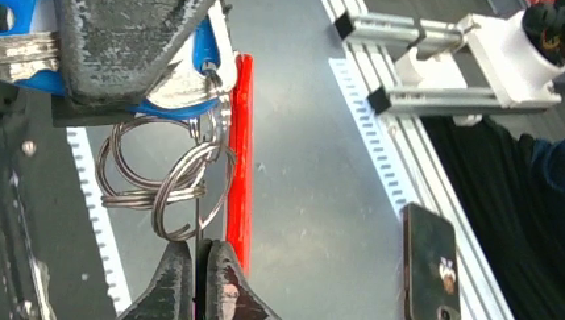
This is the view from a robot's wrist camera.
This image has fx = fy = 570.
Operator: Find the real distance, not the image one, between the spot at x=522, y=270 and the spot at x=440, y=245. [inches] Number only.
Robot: 11.8
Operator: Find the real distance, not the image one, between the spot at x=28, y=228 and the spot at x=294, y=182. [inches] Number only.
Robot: 10.7
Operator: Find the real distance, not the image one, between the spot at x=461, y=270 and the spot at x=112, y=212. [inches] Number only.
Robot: 16.5
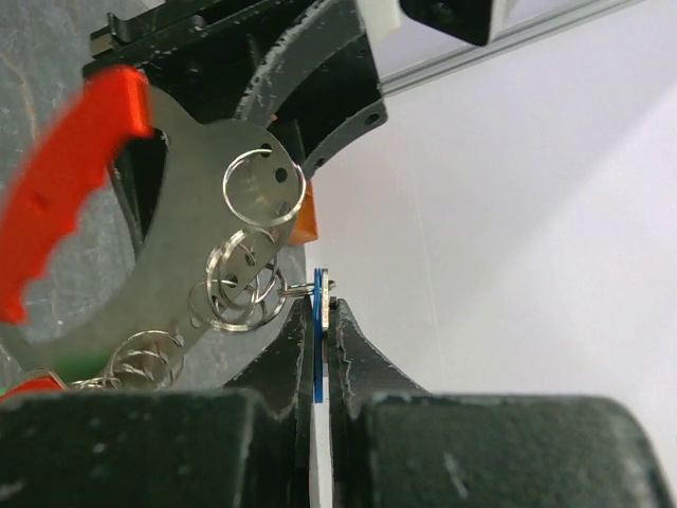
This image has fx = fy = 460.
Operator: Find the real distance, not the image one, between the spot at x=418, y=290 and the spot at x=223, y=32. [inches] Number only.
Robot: 28.2
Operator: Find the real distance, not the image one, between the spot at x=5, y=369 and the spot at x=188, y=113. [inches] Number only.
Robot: 14.2
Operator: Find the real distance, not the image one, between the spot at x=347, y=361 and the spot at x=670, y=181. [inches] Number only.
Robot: 31.3
